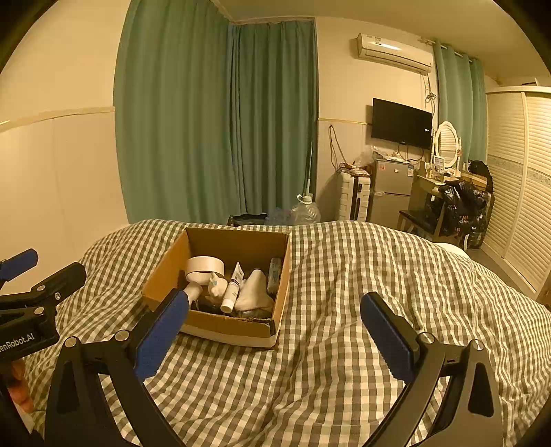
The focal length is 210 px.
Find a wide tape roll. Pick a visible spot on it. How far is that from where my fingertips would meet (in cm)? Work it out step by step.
Where the fingertips would meet: pixel (272, 284), depth ≈ 12.9 cm
Wide tape roll: pixel (199, 267), depth ≈ 39.0 cm
Ahead = object depth - fingertip depth = 39.0 - 12.9 = 26.1 cm
Right of the fingertips ≈ -14.0 cm
Down from the fingertips ≈ 4.5 cm
Straight-line distance = √(ahead² + right² + down²) = √(26.1² + (-14.0)² + 4.5²) = 30.0 cm
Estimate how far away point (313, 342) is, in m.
0.28
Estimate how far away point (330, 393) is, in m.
0.19
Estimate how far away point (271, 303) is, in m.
0.35
